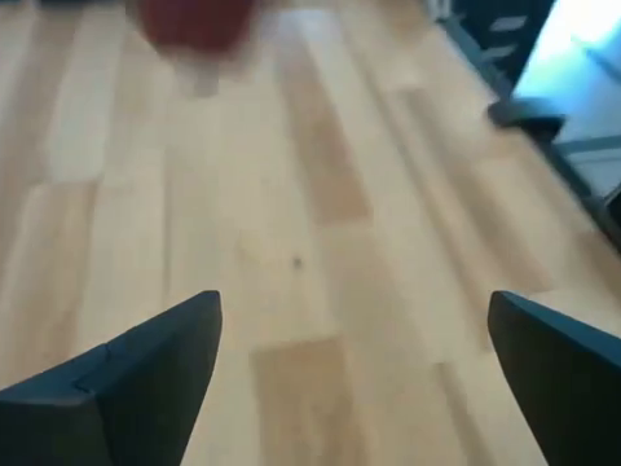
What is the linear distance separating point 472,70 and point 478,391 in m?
0.301

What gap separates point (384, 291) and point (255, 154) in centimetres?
14.2

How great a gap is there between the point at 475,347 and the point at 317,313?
0.282ft

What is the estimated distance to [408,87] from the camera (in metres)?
0.367

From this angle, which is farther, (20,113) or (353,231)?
(20,113)

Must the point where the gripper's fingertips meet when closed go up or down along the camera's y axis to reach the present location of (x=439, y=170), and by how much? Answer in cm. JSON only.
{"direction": "up", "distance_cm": 6.6}

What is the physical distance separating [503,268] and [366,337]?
9.7 cm

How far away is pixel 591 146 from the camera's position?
1.629 meters

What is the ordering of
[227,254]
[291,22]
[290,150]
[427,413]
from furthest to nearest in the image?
[291,22]
[290,150]
[227,254]
[427,413]

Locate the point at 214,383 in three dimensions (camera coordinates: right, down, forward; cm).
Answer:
(-4.7, 7.4, 20.6)

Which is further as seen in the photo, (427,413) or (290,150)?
(290,150)

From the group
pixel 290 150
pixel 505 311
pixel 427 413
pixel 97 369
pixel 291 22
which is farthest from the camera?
pixel 291 22

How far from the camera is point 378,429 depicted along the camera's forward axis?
0.193 meters

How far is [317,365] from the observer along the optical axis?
212 mm

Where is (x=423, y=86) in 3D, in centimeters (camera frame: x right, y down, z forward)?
(10.0, -13.0, 36.8)

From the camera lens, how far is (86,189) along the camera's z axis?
28.7 centimetres

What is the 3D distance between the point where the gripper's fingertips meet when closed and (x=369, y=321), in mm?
123

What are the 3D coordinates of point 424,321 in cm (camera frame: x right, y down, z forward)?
(6.3, 4.9, 22.7)

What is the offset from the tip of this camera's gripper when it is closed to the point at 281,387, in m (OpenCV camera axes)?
(-0.028, 0.056, 0.096)

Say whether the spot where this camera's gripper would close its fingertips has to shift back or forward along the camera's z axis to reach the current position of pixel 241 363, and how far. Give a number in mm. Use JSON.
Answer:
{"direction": "forward", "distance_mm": 104}

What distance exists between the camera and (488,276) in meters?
0.246

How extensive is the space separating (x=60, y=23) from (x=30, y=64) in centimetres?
7.6

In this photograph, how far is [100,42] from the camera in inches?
16.09

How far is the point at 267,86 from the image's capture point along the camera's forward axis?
36.5cm

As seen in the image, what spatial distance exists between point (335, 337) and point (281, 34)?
0.328m

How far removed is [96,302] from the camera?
23.4 centimetres

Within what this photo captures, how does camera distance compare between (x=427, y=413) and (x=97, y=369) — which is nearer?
(x=97, y=369)
